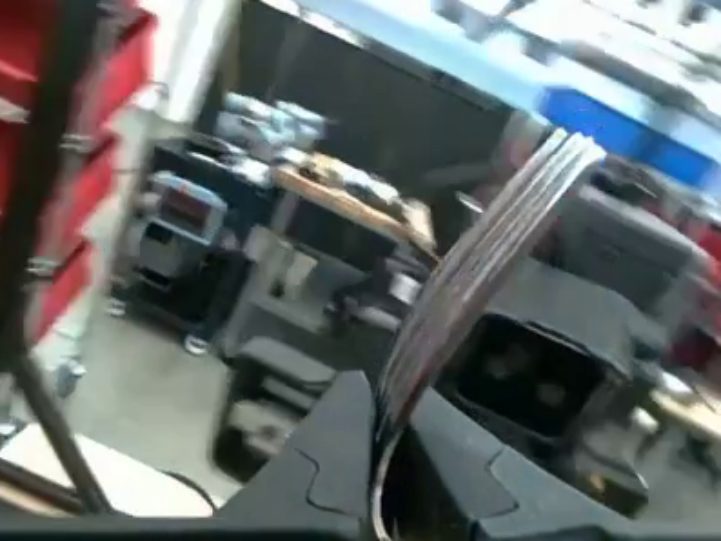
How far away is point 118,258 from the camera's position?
9.362ft

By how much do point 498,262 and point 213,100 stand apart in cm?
343.5

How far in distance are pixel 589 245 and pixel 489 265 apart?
167mm

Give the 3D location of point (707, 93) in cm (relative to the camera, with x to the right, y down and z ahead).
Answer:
(205.0, -104.9, 369.1)

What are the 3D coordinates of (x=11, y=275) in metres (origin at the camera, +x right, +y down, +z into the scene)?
(-0.341, 0.004, 0.547)

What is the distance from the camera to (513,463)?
7.2 cm

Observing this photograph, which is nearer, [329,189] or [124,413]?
[124,413]

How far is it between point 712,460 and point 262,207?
366.6 centimetres

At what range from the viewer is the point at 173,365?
277.2 cm

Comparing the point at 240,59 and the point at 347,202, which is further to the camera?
the point at 240,59

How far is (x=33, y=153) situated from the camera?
51.5 cm

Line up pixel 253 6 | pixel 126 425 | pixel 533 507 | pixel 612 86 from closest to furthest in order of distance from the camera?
pixel 533 507
pixel 126 425
pixel 253 6
pixel 612 86

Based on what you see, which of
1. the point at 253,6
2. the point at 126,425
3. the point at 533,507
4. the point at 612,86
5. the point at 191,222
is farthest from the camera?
the point at 612,86

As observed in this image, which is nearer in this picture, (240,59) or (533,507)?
(533,507)

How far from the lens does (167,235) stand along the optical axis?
2781 mm

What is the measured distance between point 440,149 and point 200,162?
5.063ft

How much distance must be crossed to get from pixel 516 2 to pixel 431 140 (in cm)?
96.7

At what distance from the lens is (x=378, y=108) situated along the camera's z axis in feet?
11.695

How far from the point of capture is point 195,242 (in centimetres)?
276.1

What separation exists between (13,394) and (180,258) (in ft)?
7.387

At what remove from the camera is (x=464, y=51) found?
146.10 inches

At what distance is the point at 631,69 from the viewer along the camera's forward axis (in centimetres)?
371.8

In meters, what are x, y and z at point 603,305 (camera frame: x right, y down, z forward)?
(0.082, 0.012, 0.206)
